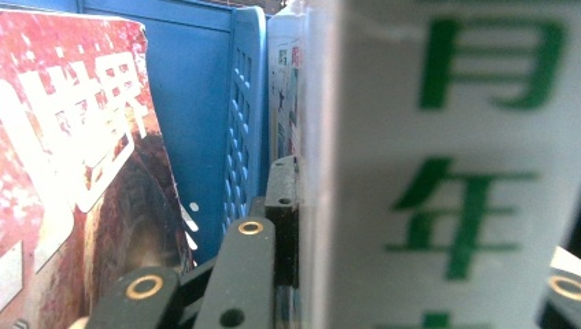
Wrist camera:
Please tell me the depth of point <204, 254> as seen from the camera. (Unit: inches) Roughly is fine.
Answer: 10in.
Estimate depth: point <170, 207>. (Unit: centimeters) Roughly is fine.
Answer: 17cm.
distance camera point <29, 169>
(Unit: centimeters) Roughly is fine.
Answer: 7cm.
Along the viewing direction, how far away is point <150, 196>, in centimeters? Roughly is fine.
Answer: 14cm.
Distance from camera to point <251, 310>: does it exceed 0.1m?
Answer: No.
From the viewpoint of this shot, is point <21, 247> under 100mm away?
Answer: Yes.
